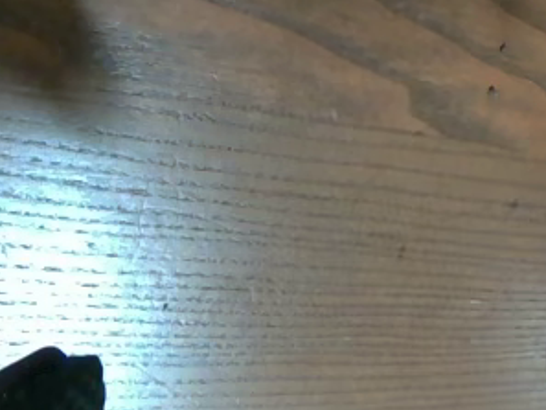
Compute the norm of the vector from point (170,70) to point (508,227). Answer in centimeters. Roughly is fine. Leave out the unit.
11
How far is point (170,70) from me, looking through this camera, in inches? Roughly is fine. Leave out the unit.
5
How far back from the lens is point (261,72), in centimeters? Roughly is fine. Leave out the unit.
13
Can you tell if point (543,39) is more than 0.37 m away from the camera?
nope
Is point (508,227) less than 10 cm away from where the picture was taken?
nope
